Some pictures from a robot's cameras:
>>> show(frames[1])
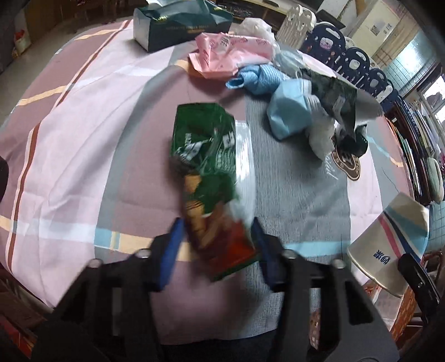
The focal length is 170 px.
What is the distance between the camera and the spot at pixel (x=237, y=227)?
102 mm
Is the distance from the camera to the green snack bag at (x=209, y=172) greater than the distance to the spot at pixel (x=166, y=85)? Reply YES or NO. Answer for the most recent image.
NO
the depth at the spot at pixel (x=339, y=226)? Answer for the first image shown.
157 mm
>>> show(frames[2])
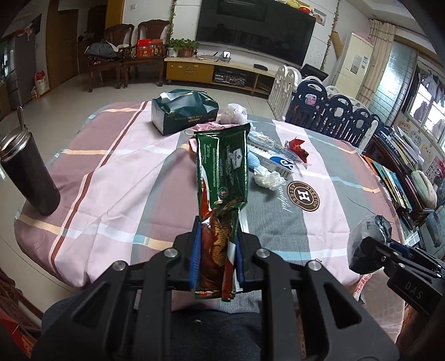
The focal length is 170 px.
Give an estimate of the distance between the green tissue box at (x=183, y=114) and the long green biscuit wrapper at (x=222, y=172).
302 mm
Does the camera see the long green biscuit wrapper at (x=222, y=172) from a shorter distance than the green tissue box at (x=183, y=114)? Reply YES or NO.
YES
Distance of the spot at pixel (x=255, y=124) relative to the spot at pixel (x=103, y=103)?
1925 mm
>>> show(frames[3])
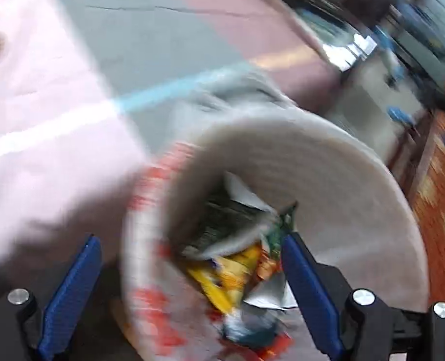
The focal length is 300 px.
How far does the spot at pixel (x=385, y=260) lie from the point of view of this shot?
281 mm
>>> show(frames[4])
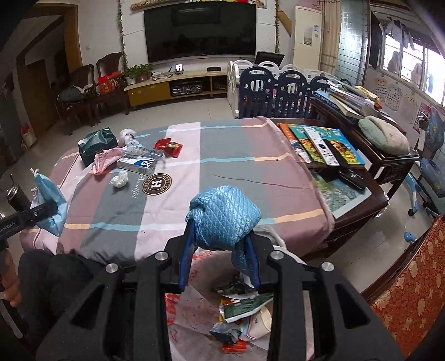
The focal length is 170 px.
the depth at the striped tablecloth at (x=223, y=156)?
499 mm
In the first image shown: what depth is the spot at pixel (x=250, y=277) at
121 mm
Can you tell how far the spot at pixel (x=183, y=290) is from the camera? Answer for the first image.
108 mm
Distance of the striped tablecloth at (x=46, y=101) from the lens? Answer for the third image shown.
201 mm
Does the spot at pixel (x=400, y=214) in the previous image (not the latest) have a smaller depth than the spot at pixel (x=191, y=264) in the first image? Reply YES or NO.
NO
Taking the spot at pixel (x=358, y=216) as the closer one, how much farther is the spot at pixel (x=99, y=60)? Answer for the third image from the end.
1310 mm
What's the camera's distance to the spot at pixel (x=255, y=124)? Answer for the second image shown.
492 mm
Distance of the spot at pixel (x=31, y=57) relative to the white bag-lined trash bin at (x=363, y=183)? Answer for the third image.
356 mm
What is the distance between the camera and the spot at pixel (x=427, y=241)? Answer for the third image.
430 mm
